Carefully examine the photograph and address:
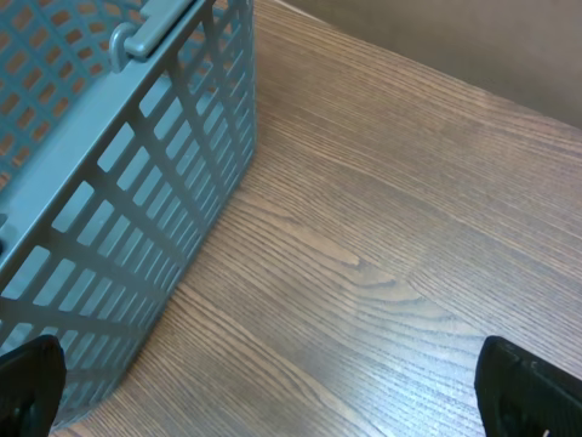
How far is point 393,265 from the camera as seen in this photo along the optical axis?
1.335 ft

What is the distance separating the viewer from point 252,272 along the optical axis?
41.1cm

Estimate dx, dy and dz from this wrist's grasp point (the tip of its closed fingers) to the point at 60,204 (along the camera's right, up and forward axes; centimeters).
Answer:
(-8.4, 4.0, 5.5)

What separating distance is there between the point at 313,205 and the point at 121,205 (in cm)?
25.0

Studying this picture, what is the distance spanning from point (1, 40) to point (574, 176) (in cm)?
59.4

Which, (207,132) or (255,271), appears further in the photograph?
(255,271)

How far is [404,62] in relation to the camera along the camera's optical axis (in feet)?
1.659

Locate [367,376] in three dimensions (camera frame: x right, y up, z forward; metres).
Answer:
(0.071, -0.146, 0.368)

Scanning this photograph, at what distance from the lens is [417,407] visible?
1.170ft

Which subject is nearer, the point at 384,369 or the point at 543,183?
the point at 384,369

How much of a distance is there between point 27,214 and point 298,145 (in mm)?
354

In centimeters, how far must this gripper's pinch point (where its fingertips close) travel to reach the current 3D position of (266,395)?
30.1

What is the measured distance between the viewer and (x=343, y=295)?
1.304 ft

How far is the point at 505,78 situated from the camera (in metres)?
0.478

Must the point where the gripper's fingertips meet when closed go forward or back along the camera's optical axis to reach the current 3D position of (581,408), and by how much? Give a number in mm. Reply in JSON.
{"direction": "back", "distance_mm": 29}

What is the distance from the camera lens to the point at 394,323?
1.264 ft

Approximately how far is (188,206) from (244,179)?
153 mm

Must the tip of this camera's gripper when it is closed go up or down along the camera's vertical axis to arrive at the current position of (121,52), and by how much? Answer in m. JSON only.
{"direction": "up", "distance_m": 0.103}

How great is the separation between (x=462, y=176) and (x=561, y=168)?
10.4 cm

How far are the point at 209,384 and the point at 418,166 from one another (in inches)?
12.50

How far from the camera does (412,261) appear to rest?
40.8cm

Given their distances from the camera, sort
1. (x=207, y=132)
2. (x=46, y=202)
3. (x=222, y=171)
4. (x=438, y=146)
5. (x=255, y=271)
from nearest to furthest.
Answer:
(x=46, y=202) → (x=207, y=132) → (x=222, y=171) → (x=255, y=271) → (x=438, y=146)

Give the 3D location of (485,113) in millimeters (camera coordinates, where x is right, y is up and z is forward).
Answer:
(224, 121, 470)

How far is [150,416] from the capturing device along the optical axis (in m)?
0.363

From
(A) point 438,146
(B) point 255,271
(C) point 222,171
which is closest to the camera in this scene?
(C) point 222,171

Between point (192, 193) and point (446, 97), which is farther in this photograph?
point (446, 97)

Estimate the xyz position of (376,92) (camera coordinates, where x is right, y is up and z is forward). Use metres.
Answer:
(0.104, 0.154, 0.490)
